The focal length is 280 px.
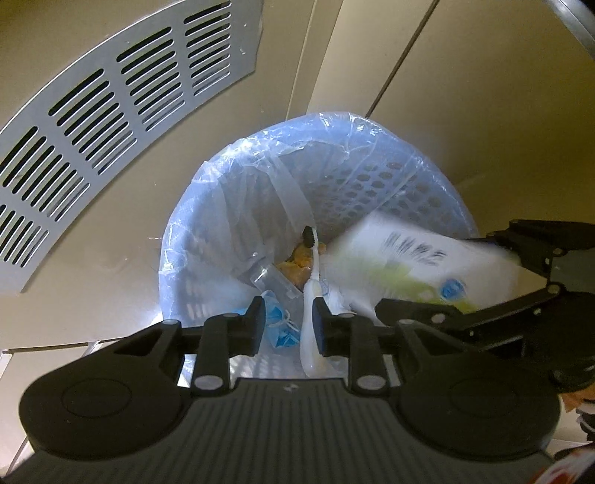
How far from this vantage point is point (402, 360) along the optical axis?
0.08 metres

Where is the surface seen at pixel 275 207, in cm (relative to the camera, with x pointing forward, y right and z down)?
(23.7, -1.3, -2.4)

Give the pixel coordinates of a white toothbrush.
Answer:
(311,298)

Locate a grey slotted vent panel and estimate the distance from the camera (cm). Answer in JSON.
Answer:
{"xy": [93, 123], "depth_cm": 9.7}

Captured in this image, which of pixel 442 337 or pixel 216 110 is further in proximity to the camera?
pixel 216 110

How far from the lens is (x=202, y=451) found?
0.04m

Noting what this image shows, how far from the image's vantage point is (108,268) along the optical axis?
0.19 m

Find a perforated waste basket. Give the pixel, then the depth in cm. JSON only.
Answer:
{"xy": [372, 186], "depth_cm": 24.1}

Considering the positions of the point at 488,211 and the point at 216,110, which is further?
the point at 488,211

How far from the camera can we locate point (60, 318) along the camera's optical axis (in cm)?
16.2

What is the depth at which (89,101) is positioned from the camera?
8.7 centimetres

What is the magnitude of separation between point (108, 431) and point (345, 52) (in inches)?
11.66

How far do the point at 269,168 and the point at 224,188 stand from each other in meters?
0.04

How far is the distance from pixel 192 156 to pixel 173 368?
0.16 meters

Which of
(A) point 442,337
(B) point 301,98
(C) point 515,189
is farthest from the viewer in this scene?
(B) point 301,98

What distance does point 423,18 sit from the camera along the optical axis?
14.2cm

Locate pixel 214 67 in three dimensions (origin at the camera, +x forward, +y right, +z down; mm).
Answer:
(139, -45, -101)

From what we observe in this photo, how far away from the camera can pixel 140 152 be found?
0.468 ft

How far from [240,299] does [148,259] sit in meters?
0.10

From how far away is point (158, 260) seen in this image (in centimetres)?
26.2
